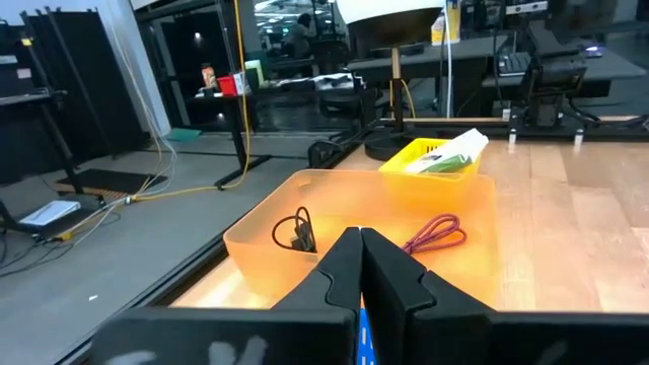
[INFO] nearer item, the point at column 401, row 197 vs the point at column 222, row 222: point at column 401, row 197
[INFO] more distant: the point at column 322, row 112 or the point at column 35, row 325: point at column 322, row 112
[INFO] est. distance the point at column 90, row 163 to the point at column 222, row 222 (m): 3.03
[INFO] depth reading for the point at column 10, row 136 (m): 3.41
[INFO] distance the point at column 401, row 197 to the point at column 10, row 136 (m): 4.57
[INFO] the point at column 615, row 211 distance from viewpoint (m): 0.39
